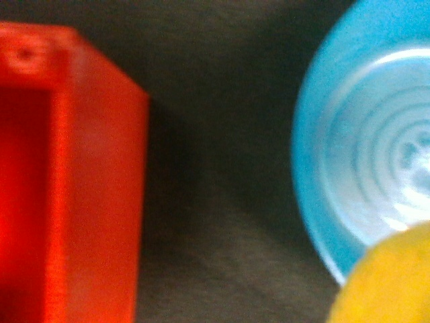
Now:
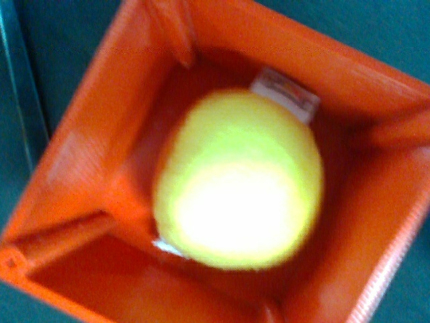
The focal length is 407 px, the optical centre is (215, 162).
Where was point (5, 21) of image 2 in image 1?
out of view
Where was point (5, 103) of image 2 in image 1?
out of view
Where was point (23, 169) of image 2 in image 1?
out of view
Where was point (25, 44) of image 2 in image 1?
out of view
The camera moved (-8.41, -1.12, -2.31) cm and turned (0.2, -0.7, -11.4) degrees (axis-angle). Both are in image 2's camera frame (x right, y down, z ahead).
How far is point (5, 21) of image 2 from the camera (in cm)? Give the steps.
In image 1: out of view, so can't triangulate
Depth by eye: about 19.6 cm
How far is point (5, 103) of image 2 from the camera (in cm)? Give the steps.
In image 1: out of view, so can't triangulate
Depth by eye: about 19.6 cm
